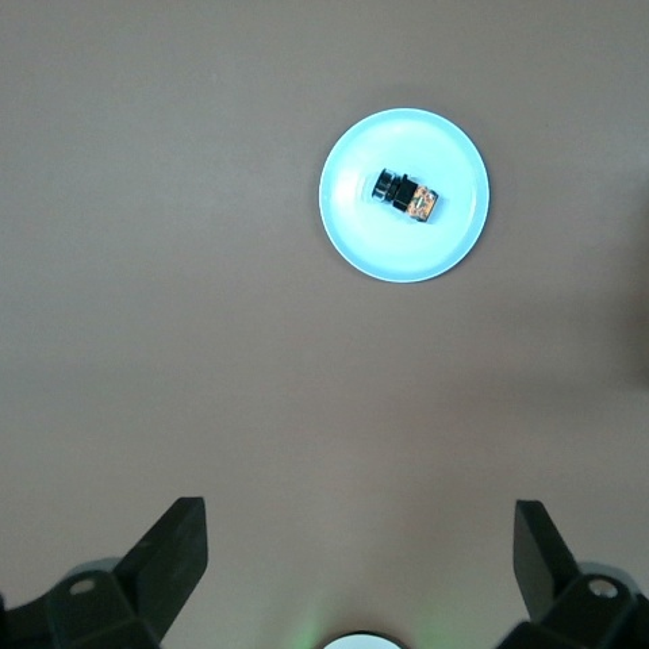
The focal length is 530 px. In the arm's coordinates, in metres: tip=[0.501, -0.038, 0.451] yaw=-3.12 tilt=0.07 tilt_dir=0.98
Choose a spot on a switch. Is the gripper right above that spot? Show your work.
Switch: pixel (403, 196)
Where the gripper would land: (401, 326)
Offset right in the image ≈ 0.006 m
Offset up in the image ≈ 0.144 m
Image right, in the arm's axes = (cos(yaw), sin(yaw)) = (cos(-3.12), sin(-3.12)) = (-1.000, -0.022)
Image up, in the arm's axes = (-sin(yaw), cos(yaw)) = (0.022, -1.000)
Move = offset right × image right + offset up × image up = 0.006 × (-1.000, -0.022) + 0.144 × (0.022, -1.000) = (-0.003, -0.144) m
New position = tip + move = (0.501, -0.038) + (-0.003, -0.144) = (0.498, -0.182) m
Distance to move = √((-0.003)² + (-0.144)²) = 0.144 m
Lined up (within 0.02 m)? 0.144 ≥ 0.02, so no
